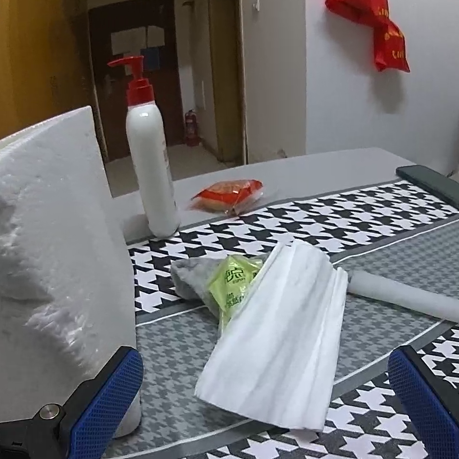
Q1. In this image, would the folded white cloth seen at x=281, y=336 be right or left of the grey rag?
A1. Right.

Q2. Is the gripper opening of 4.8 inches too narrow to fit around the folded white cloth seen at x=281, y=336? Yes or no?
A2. No.

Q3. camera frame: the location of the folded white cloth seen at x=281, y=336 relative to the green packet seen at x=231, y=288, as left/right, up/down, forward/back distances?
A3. Right by 1.2 inches / down by 1.0 inches / back by 0.8 inches.

